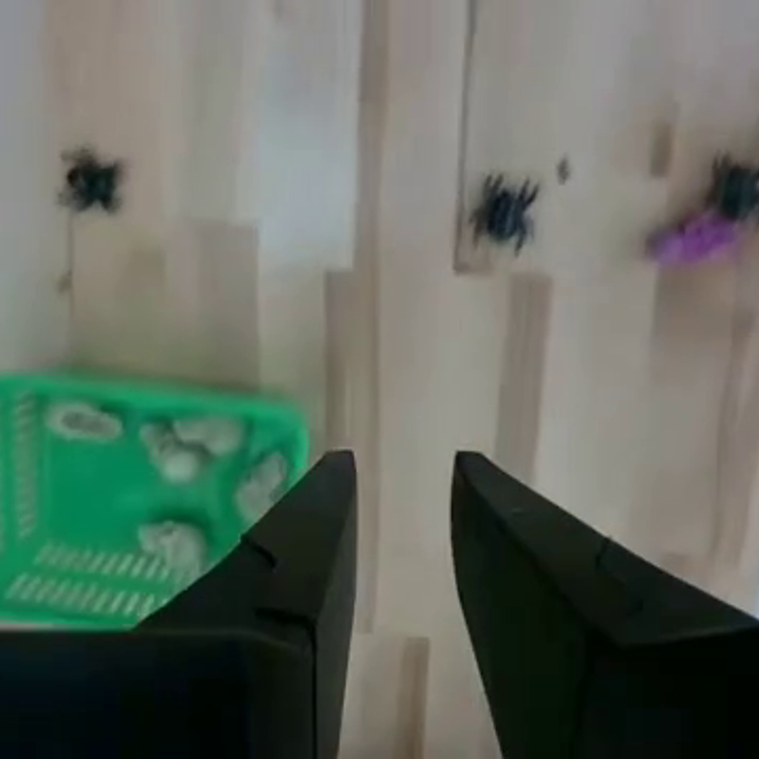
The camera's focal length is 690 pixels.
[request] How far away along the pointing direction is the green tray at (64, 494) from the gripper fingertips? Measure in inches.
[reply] 7.9 in
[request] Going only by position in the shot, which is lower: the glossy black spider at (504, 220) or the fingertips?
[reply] The fingertips
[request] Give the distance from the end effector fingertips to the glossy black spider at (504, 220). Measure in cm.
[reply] 20.8 cm
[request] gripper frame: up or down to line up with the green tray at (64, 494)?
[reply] Down
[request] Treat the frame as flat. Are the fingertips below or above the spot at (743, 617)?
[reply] Above
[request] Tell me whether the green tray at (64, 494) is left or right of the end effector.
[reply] Left
